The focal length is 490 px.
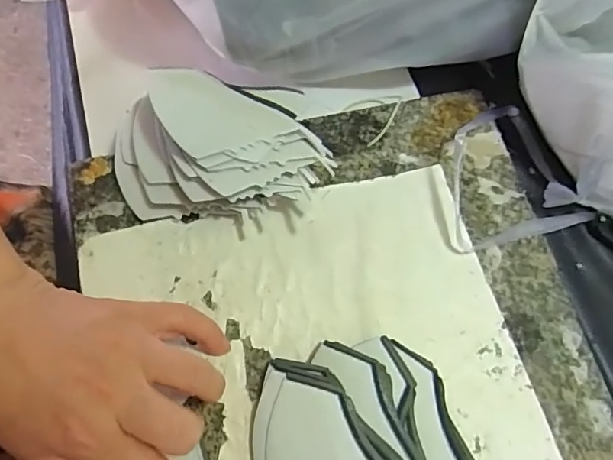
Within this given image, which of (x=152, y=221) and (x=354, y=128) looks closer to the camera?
(x=152, y=221)

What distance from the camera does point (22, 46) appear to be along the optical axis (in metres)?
1.27

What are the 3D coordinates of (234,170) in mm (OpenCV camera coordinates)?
(-43, -35, 291)

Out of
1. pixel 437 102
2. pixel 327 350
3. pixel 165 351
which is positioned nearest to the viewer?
pixel 165 351

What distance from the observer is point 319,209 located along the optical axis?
1.075 ft

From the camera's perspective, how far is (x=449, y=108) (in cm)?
36.6

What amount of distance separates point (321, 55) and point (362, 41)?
1.16 inches

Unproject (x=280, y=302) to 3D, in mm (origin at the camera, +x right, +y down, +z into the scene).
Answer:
(-17, 46, 306)

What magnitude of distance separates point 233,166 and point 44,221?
248mm

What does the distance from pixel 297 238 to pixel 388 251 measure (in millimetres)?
59

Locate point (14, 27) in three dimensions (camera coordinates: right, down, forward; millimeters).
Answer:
(-782, -542, 1280)

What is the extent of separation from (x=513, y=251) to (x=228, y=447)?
216 mm

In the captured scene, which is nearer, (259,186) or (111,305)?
(111,305)

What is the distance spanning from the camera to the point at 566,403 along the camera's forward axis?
0.30 m

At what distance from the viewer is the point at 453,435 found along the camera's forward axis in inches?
11.16

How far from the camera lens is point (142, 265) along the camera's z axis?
0.30 m

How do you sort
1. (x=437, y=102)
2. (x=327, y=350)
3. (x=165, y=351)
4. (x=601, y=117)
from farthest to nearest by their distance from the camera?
(x=437, y=102)
(x=601, y=117)
(x=327, y=350)
(x=165, y=351)

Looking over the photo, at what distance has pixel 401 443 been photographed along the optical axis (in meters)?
0.27

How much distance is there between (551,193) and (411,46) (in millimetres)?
142

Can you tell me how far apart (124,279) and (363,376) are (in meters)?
0.16

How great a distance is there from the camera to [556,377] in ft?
0.99

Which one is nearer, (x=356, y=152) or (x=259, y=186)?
(x=259, y=186)

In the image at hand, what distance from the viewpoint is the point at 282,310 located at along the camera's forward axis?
304 millimetres
